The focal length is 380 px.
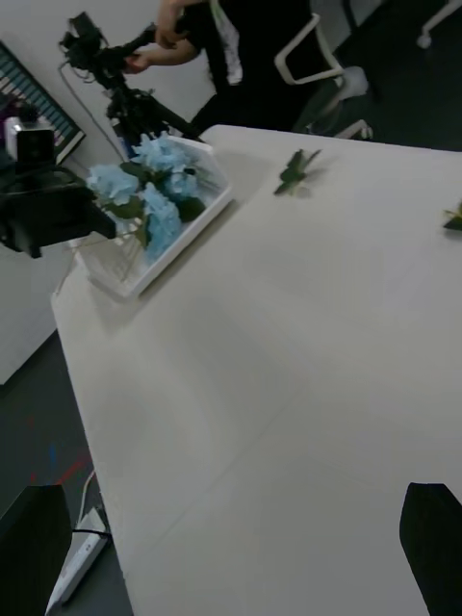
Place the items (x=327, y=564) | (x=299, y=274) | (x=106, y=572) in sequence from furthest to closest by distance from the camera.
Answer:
1. (x=106, y=572)
2. (x=299, y=274)
3. (x=327, y=564)

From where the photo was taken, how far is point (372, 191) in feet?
1.937

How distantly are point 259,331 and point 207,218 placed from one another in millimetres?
326

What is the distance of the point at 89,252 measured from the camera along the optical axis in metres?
0.903

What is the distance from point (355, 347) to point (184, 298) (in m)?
0.362

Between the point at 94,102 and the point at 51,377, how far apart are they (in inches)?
65.94

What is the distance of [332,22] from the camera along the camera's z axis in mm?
2510

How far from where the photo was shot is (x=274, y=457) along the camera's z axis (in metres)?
0.439

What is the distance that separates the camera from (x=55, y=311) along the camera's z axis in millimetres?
1049

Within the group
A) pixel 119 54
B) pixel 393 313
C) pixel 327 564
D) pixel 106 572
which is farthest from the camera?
pixel 106 572

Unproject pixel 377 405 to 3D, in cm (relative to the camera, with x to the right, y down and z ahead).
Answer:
(16.3, 10.3, 40.4)

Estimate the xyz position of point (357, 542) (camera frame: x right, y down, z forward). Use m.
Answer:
(0.121, 0.215, 0.346)

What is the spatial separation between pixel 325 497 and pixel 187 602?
192 millimetres

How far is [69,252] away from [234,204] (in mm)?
1926

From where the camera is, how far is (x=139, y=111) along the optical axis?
1097 millimetres

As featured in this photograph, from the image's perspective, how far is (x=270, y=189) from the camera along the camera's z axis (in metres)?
0.763

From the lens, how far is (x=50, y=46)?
76.89 inches

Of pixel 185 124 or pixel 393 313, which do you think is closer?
pixel 393 313

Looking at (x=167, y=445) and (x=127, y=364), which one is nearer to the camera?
(x=167, y=445)

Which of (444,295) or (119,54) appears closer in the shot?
(444,295)

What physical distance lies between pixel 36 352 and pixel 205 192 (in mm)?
2306

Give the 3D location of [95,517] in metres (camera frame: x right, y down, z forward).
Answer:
(-0.501, 0.801, 1.442)

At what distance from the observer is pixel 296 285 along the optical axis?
0.572 m
